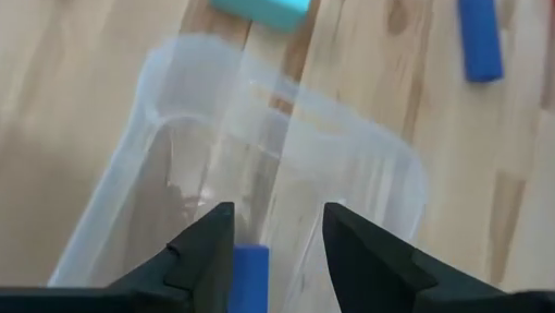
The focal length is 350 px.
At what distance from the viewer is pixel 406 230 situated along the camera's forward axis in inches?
10.46

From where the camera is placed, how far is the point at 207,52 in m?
0.230

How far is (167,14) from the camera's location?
224mm

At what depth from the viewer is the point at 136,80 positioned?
0.696 ft

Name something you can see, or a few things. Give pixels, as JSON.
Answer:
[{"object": "clear bin", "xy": [381, 167]}]

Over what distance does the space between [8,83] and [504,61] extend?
0.378 meters

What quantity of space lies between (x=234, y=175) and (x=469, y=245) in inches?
7.69

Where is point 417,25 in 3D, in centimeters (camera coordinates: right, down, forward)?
(11.3, -10.6, 29.4)

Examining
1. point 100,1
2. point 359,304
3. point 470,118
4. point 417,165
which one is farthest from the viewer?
point 470,118

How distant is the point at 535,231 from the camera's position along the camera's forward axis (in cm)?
30.9

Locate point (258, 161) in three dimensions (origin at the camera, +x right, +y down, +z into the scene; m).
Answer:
(-0.013, 0.004, 0.233)

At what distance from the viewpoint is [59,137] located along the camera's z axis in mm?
193

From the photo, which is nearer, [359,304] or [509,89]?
[359,304]

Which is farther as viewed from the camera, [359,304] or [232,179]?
[232,179]

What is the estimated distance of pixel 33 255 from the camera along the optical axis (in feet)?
0.597

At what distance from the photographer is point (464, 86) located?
30.2 centimetres

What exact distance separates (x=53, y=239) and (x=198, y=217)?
81 mm

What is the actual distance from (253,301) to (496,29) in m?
0.288
